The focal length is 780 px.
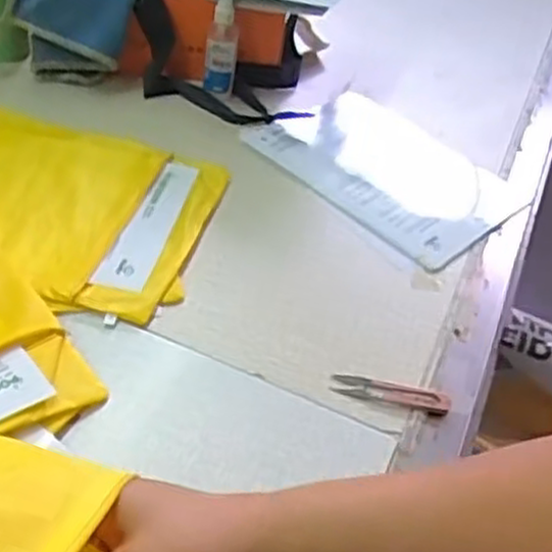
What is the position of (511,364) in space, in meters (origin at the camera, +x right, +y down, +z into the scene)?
(0.386, 0.146, 1.317)

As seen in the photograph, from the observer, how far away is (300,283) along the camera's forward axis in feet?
2.557

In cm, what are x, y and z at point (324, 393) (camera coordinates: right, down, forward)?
(4.2, 10.2, 68.3)

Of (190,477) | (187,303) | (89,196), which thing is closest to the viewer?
(190,477)

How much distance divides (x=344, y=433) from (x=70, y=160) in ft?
1.400

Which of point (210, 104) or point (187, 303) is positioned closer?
point (187, 303)

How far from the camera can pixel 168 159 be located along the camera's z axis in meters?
0.871

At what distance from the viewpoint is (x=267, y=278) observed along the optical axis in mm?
780

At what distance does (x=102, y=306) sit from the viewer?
70.1 centimetres

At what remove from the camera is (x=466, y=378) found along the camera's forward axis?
0.738 meters

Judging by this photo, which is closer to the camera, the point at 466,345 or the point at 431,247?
the point at 466,345

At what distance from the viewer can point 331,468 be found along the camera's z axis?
63.9 centimetres

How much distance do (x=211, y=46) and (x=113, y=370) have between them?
468mm

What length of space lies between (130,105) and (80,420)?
0.503 metres

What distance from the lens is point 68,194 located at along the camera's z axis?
2.639ft

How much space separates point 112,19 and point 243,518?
28.94 inches

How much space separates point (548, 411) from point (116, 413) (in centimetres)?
91.2

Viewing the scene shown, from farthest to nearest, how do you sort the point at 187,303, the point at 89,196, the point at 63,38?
the point at 63,38 → the point at 89,196 → the point at 187,303

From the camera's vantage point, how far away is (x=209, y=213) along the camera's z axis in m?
0.825

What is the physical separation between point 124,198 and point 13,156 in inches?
5.29

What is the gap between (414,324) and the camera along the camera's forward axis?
0.779 meters

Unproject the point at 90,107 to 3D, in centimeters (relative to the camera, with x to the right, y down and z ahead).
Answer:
(-24.0, -21.7, 99.2)

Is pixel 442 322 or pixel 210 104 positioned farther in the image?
pixel 210 104
